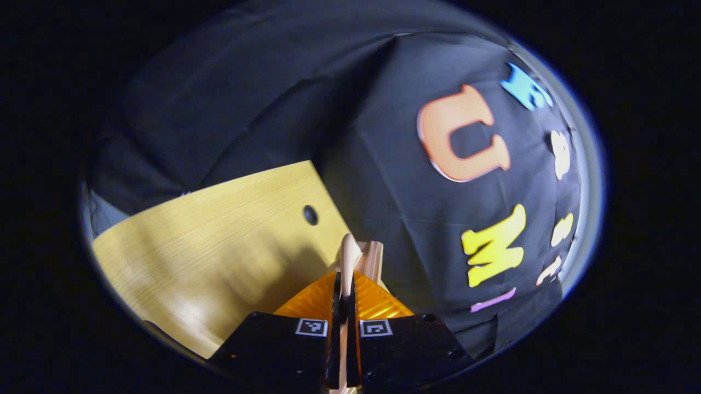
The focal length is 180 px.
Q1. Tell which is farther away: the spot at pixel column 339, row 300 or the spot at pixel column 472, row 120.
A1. spot at pixel column 472, row 120

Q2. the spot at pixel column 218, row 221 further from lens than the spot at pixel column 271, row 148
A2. No

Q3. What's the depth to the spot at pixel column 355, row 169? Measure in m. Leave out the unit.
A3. 0.447

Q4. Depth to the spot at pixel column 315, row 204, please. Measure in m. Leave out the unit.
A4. 0.398

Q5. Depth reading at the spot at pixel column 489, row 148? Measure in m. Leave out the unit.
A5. 0.344

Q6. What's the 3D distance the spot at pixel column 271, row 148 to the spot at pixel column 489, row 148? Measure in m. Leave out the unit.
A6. 0.635

